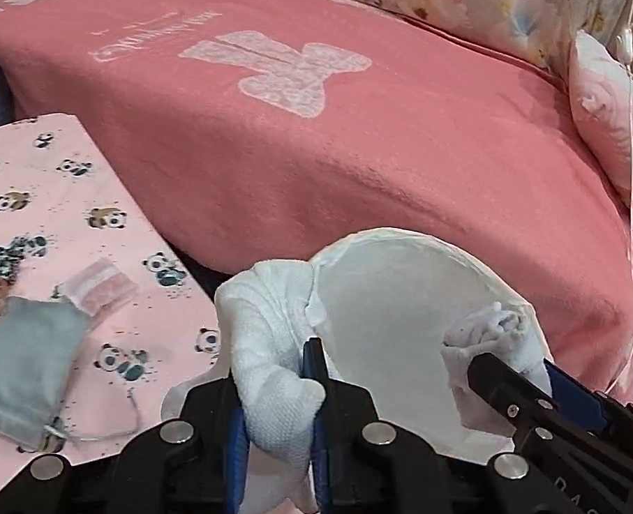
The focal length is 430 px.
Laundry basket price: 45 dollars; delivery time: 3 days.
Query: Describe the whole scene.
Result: Black gripper jaws hold a piece of white cloth near an open, round white container, with another pale bundle of cloth at its right side. Behind it is a bed or sofa with a pink cover, and on the left is a pink panda-print surface with a drawstring pouch and a small clear packet on it.
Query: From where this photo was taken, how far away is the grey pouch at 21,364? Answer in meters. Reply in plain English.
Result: I'd say 0.212 m.
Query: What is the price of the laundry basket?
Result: 45 dollars
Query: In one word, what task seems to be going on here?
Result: Tidying
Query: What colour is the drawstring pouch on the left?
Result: Grey-green
